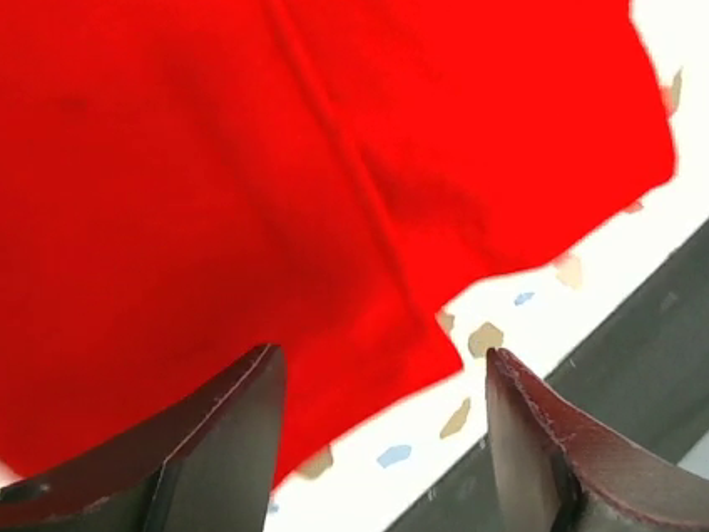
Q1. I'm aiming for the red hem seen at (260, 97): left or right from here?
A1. Left.

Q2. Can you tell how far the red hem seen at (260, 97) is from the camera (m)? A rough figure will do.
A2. 0.15 m.

